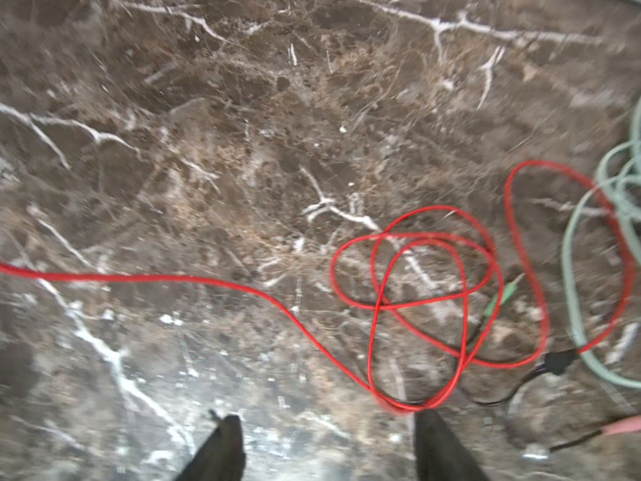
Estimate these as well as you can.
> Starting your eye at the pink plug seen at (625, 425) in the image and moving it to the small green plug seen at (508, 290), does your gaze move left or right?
left
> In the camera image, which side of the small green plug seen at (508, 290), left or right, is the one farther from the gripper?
right
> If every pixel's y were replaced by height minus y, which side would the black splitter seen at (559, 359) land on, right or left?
right
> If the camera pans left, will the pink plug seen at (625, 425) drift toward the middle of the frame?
no
